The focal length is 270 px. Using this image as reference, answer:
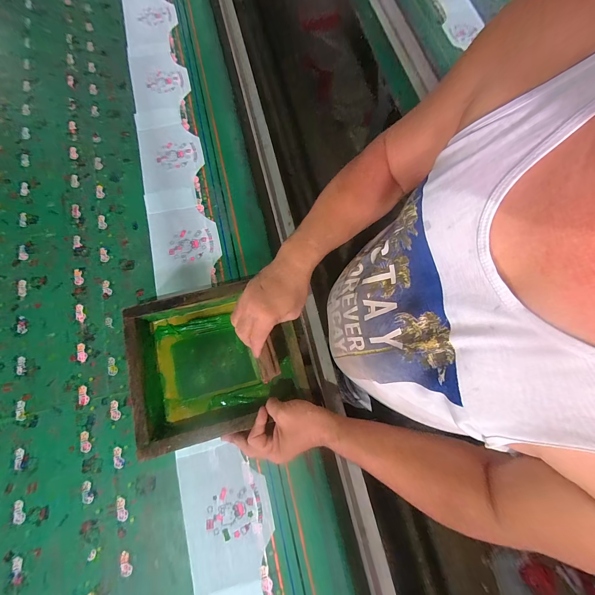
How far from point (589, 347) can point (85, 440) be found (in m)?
0.653

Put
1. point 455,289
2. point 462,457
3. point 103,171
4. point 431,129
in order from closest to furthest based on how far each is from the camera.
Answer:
point 455,289 → point 431,129 → point 462,457 → point 103,171

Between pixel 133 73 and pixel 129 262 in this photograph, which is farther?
pixel 133 73

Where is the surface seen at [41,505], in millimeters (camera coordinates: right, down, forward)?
(-410, 333, 439)

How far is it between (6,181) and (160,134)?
1.130 feet

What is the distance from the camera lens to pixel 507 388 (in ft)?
0.704

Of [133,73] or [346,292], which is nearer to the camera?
[346,292]

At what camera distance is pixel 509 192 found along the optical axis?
208 millimetres

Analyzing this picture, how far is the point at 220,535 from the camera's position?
0.438 metres

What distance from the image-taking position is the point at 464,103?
259 mm

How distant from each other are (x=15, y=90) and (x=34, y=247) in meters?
0.445

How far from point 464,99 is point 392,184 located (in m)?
0.155

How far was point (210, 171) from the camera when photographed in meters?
0.634

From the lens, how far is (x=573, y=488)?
204 mm

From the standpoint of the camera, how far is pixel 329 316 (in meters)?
0.477

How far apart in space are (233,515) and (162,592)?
141 millimetres

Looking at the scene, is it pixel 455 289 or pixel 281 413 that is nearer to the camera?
pixel 455 289

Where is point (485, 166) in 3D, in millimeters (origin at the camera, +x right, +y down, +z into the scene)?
(153, -107, 223)

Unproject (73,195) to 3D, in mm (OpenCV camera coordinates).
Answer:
(-486, -222, 595)

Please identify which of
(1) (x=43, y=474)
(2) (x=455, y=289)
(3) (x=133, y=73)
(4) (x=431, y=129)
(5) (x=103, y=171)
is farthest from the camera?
(3) (x=133, y=73)

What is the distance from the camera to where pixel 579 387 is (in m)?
0.178

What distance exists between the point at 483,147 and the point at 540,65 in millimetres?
58

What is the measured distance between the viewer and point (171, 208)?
0.592 m
